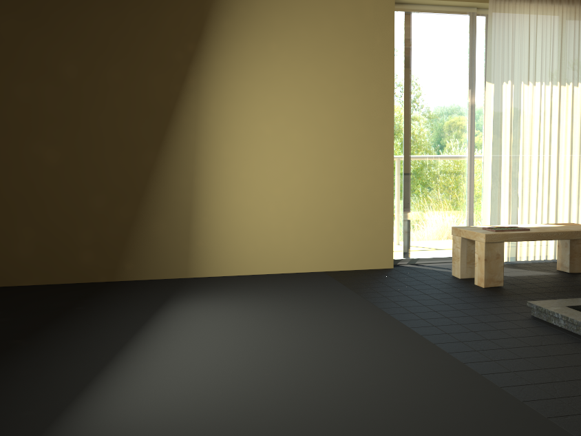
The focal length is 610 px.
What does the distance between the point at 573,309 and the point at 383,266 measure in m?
1.99

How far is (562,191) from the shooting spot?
5.59m

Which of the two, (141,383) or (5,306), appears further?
(5,306)

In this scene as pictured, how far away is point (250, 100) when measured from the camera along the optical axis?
16.2ft

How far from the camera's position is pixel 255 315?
12.3 feet

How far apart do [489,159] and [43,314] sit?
12.6ft

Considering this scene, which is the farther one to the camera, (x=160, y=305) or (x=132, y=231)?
(x=132, y=231)

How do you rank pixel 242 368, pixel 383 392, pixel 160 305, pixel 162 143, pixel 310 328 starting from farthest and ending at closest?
pixel 162 143
pixel 160 305
pixel 310 328
pixel 242 368
pixel 383 392

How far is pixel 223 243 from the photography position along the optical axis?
16.4 feet

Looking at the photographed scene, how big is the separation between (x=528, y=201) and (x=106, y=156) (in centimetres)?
369

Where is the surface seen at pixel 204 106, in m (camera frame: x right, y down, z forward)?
(-0.69, -0.89, 4.87)

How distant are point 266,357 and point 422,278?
7.40ft

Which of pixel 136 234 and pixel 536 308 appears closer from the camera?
pixel 536 308

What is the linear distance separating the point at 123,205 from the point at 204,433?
2.97 meters

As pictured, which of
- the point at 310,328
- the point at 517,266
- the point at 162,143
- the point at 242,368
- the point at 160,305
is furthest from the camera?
the point at 517,266

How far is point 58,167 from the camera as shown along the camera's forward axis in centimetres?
467

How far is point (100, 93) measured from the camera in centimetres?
469

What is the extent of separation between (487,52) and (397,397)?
12.5 ft

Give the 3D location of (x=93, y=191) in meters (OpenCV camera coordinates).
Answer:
(-1.53, -0.21, 4.74)

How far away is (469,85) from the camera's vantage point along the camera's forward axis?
5520 millimetres

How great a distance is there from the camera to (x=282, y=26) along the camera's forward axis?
16.2 ft

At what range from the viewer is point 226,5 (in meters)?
4.83

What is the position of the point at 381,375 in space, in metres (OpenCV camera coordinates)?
(0.40, 0.69, 2.69)
